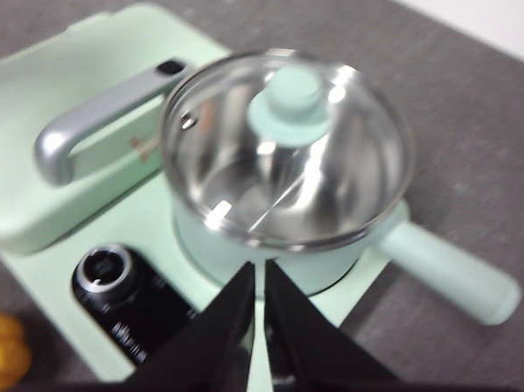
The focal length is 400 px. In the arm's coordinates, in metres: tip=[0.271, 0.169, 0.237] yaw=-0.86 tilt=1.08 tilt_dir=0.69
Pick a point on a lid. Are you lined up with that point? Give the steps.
Lid: pixel (277, 158)
Where the gripper would land if lowered vertically: below the image
Offset right in the image ≈ 0.019 m
Offset up in the image ≈ 0.149 m
Image right, in the arm's axes = (cos(yaw), sin(yaw)) = (cos(-0.86), sin(-0.86)) = (0.652, -0.758)
Image up, in the arm's axes = (-sin(yaw), cos(yaw)) = (0.758, 0.652)
Move = offset right × image right + offset up × image up = 0.019 × (0.652, -0.758) + 0.149 × (0.758, 0.652) = (0.125, 0.083) m
Target = tip + move = (0.271, 0.169) + (0.125, 0.083) = (0.396, 0.252) m
Length of the move = √(0.125² + 0.083²) = 0.150 m
Lined up (within 0.02 m)? 0.150 ≥ 0.02, so no
